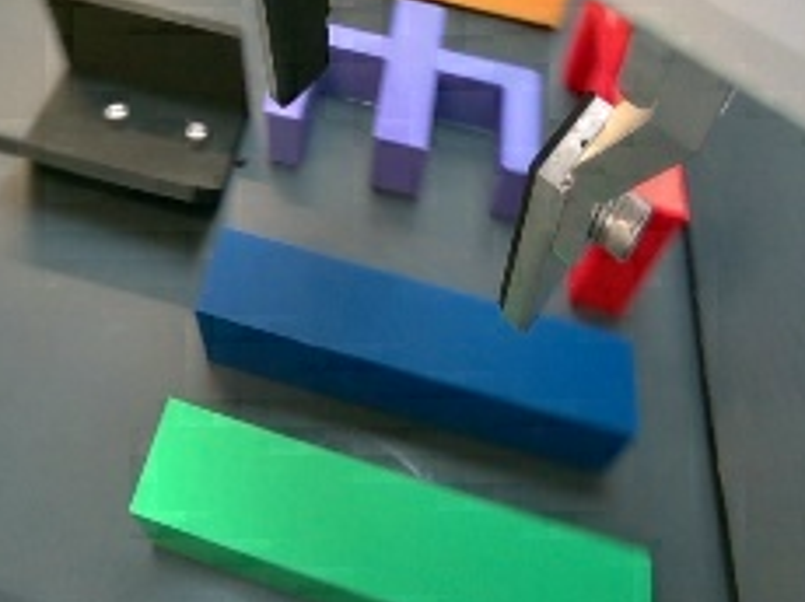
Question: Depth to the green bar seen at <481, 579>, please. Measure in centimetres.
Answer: 20.4 cm

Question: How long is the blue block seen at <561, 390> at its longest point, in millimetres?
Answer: 196 mm

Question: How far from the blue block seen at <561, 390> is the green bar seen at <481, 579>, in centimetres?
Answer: 7.3 cm

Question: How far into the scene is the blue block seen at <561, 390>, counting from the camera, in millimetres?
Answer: 240 mm

